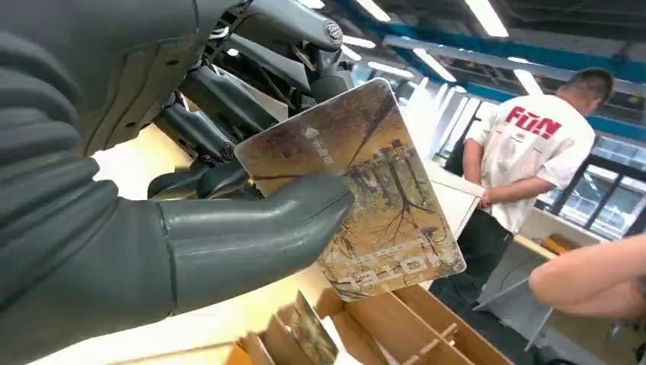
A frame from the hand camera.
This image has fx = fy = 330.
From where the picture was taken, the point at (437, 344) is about 29 centimetres away.
